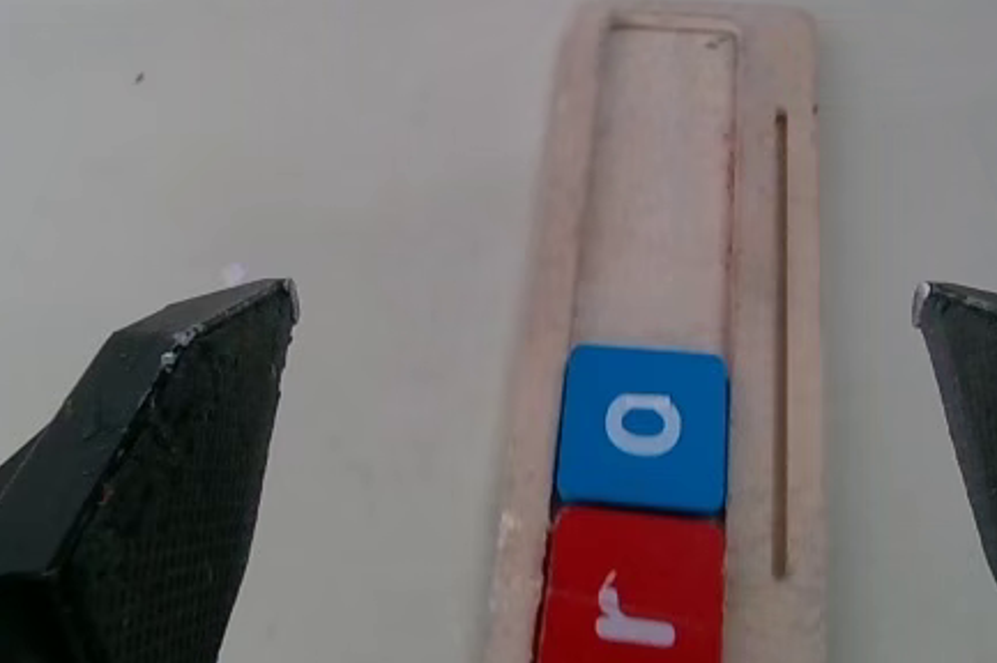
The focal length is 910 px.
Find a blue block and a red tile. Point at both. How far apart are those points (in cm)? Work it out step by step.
Blue block: pixel (645, 415), depth ≈ 17.4 cm
Red tile: pixel (629, 641), depth ≈ 15.5 cm
Offset across the image ≈ 3.6 cm
Depth offset = 17.4 − 15.5 = 1.9 cm
Total distance = √(offset across the image² + depth offset²) = √(3.6² + 1.9²) = 4.1 cm
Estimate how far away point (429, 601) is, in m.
0.168
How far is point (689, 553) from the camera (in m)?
0.161
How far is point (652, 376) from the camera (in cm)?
17.7
